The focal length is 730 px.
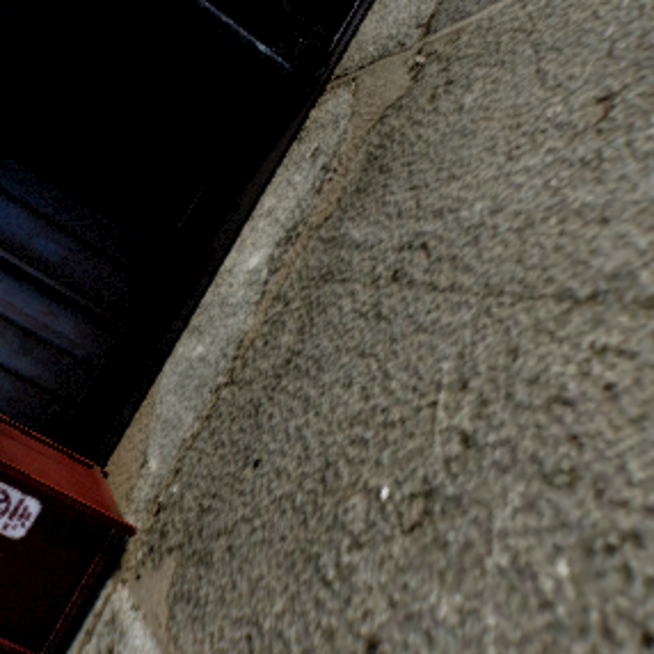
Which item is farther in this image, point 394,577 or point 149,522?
point 149,522

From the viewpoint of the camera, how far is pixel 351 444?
11.7ft

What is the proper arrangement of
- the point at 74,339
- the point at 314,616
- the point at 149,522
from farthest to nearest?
the point at 74,339 > the point at 149,522 > the point at 314,616

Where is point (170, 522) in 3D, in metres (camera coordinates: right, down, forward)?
(-1.00, 1.17, 4.68)

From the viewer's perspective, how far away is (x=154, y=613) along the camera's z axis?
168 inches

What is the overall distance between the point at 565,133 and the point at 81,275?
4349mm

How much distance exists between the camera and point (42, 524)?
15.6ft

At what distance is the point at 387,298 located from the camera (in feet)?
13.0

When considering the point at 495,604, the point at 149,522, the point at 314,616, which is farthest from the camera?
the point at 149,522

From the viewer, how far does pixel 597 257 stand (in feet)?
9.54

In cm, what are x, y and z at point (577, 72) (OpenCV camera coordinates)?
(121, -127, 361)

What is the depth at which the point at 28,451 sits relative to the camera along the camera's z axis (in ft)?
17.3

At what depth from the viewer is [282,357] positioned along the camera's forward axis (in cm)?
460

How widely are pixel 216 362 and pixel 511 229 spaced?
2694mm

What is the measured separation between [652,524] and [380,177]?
3.00m

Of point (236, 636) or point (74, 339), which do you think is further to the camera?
point (74, 339)

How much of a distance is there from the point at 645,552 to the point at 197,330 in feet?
14.3

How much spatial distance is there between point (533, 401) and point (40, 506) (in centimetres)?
333

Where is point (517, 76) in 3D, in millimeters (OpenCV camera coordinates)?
(1039, -1410, 4039)

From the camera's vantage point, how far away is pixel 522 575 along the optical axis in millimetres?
2515

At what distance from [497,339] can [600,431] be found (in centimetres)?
68

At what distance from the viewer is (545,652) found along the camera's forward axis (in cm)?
234

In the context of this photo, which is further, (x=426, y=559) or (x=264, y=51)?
(x=264, y=51)
